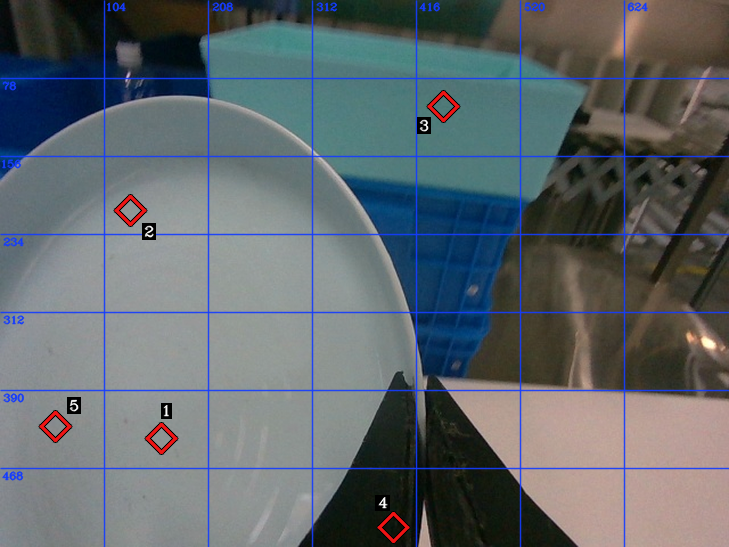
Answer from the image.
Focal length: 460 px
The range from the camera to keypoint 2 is 14.5 cm.
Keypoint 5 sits 13.6 cm from the camera.
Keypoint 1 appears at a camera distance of 12.7 cm.
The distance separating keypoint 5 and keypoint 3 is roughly 34.7 cm.
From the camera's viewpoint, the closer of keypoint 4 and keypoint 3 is keypoint 4.
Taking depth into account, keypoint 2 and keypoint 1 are 7.1 cm apart.
